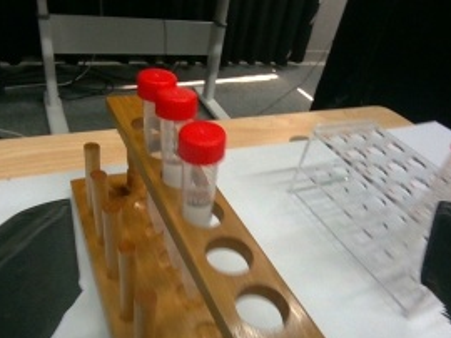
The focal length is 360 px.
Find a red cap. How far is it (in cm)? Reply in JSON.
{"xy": [201, 134], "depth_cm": 15.5}
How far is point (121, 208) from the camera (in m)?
0.196
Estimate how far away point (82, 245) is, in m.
0.267
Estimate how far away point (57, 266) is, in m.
0.078
